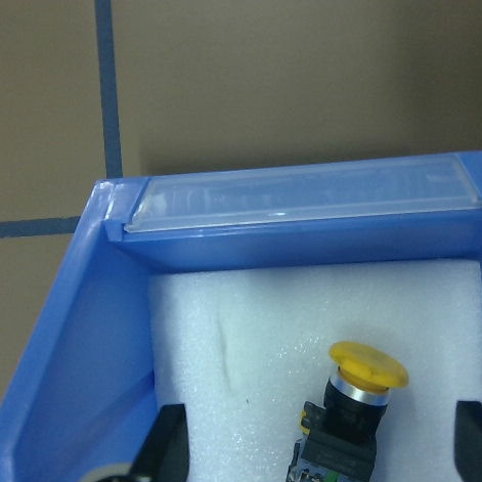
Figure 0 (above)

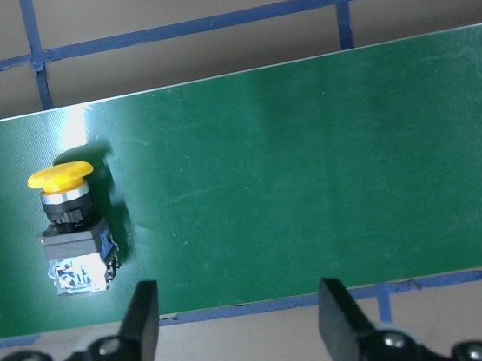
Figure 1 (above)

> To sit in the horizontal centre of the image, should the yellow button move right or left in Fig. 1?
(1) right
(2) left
(1) right
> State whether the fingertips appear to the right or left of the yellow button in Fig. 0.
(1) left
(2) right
(1) left
